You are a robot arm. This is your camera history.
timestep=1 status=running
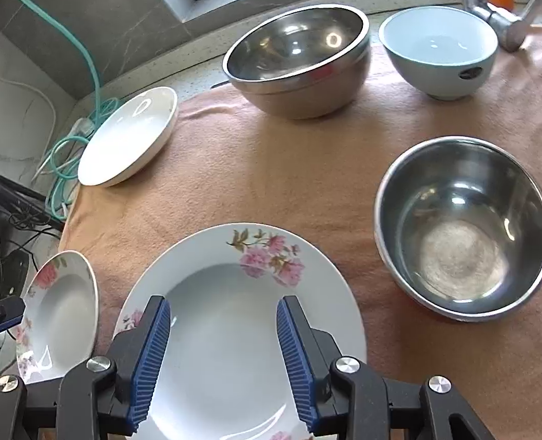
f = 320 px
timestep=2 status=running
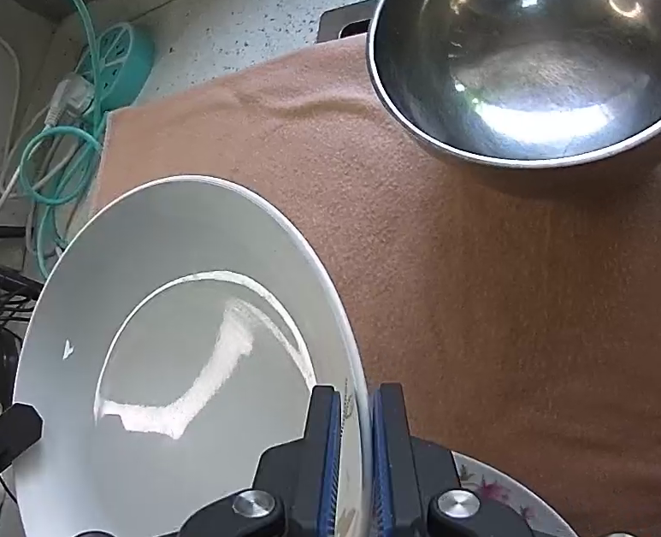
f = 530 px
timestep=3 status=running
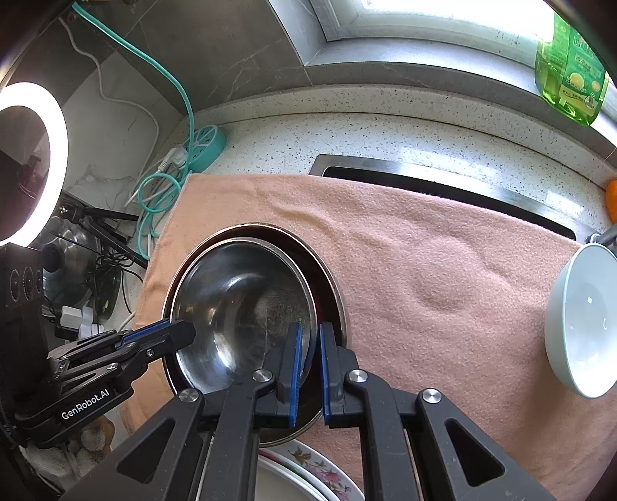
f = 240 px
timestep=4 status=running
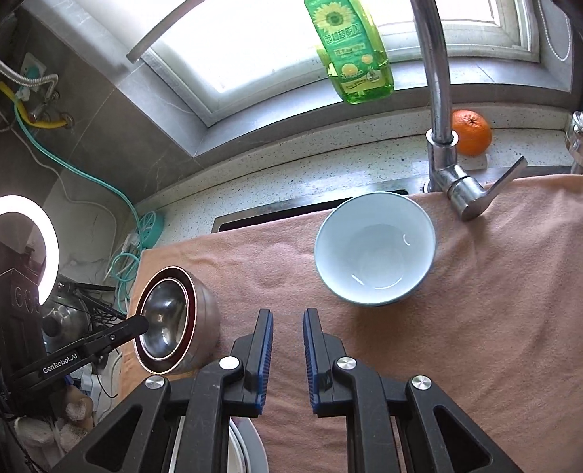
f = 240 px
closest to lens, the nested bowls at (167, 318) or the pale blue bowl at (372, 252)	pale blue bowl
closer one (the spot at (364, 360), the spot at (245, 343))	spot at (245, 343)
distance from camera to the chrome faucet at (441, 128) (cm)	19.1
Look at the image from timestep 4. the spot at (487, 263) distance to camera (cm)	18.9
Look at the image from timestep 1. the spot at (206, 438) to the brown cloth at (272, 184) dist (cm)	21.1
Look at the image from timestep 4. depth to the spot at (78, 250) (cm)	48.5
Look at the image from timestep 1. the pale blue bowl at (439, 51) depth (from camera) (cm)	23.8
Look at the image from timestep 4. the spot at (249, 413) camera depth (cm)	6.2
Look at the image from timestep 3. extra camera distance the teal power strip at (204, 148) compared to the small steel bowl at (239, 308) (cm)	18.0
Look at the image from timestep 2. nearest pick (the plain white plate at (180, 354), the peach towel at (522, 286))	plain white plate
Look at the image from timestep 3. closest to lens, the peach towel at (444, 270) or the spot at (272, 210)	peach towel at (444, 270)
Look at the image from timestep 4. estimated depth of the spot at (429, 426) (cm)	4.2
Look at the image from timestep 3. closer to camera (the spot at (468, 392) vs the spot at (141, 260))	spot at (468, 392)
